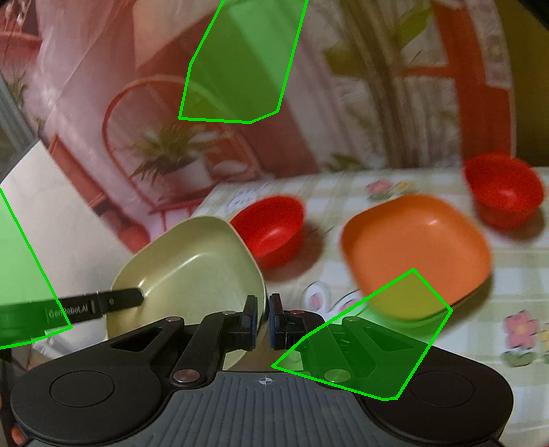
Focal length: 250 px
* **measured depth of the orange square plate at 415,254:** 25 centimetres
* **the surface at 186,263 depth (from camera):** 23 centimetres
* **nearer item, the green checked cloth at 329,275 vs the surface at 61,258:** The green checked cloth at 329,275
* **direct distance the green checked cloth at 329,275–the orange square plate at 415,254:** 10 centimetres
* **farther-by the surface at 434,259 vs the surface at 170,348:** 16 centimetres
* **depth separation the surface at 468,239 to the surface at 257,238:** 17 centimetres
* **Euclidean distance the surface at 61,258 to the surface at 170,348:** 122 centimetres
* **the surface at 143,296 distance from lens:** 22 centimetres
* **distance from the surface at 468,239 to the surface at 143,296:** 34 centimetres
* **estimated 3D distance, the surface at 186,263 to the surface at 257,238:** 17 centimetres
